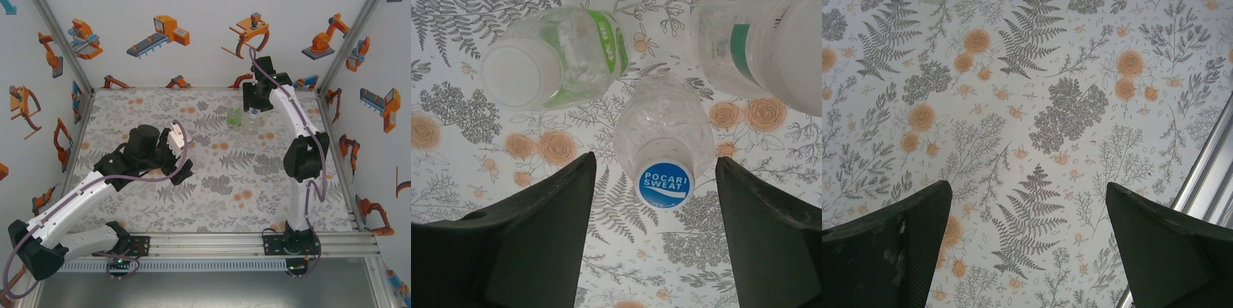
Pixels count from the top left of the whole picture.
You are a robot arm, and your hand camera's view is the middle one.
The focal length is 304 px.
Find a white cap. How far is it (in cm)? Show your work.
Pixel: (517, 73)
Edges: (483, 86), (557, 57)
Size in the image = sqrt((557 - 483)^2 + (86 - 57)^2) = 79 px
True size ≈ 3.5 cm
Distance from the camera = focal length * true size / size in the image = 304 * 3.5 / 79 = 13.5 cm
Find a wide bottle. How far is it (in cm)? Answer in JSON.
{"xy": [735, 39], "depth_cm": 12.9}
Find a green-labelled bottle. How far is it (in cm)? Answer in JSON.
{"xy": [585, 54], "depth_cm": 17.3}
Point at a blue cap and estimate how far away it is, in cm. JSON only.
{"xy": [664, 183], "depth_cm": 14.0}
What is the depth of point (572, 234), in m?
0.109
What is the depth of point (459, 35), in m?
0.286
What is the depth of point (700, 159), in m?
0.178
